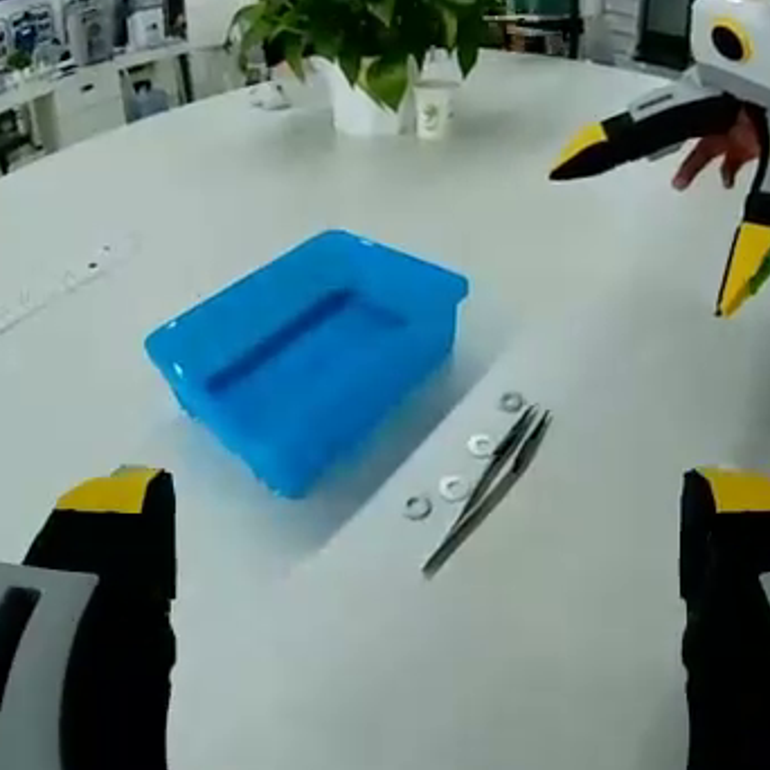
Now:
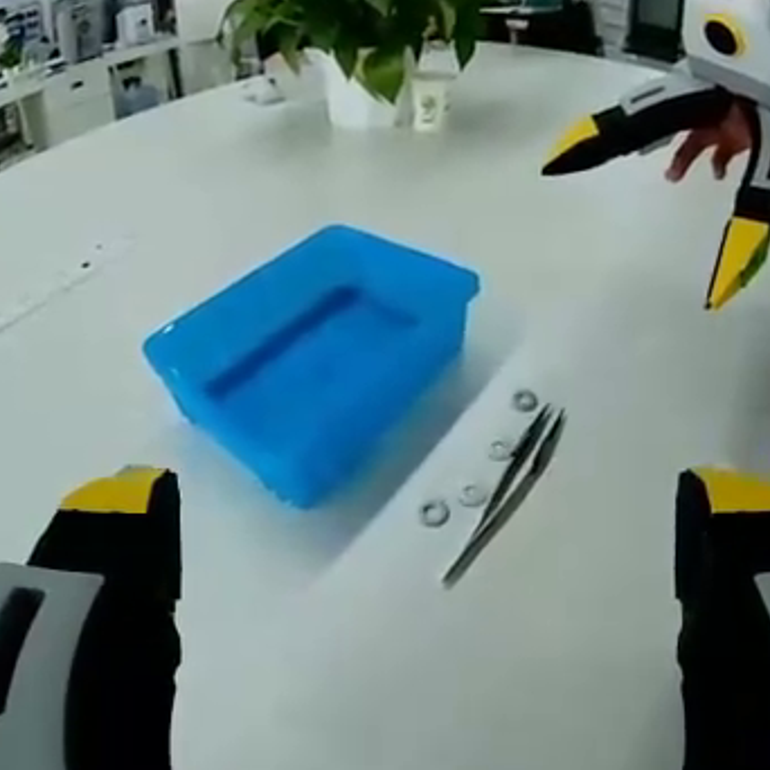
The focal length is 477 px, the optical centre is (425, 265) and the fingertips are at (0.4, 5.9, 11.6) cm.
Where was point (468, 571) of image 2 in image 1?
[447, 562]
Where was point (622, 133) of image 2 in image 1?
[630, 140]
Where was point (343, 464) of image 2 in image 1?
[332, 458]
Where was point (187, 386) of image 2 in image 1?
[187, 381]
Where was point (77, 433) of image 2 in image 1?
[80, 427]
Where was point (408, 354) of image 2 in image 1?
[399, 354]
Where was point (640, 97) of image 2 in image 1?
[648, 105]
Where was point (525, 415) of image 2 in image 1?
[511, 415]
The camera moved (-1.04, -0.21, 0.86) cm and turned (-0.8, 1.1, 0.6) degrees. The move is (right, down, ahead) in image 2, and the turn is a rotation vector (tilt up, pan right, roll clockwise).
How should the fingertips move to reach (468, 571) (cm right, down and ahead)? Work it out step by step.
Match in image 1: (447, 562)
Lens distortion: too large to triangulate
Depth by eye ~ 18.2 cm
Right of the camera ~ 1.9 cm
Down from the camera ~ 13.8 cm
From the fingertips = (right, down, depth) - fingertips = (1.9, 13.8, 18.2) - (0.4, 5.9, 11.6) = (1.5, 7.9, 6.6) cm
Would closing now pinch that exact spot? no
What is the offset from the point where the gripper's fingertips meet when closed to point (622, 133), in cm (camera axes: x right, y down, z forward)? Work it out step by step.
Match in image 1: (630, 140)
Lens distortion: too large to triangulate
Depth by eye ~ 27.3 cm
Right of the camera ~ 12.3 cm
Down from the camera ~ -8.2 cm
From the fingertips = (right, down, depth) - fingertips = (12.3, -8.2, 27.3) - (0.4, 5.9, 11.6) = (11.9, -14.1, 15.7) cm
Would closing now pinch that exact spot? no
